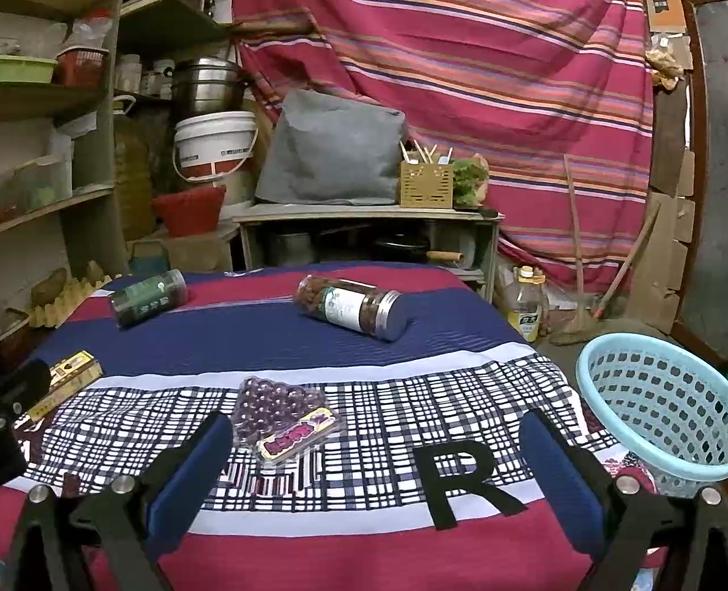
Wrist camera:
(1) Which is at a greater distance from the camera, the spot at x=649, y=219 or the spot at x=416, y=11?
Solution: the spot at x=649, y=219
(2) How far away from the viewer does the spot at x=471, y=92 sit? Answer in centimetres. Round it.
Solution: 112 centimetres
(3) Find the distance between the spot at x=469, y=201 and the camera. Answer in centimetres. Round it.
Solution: 106 centimetres
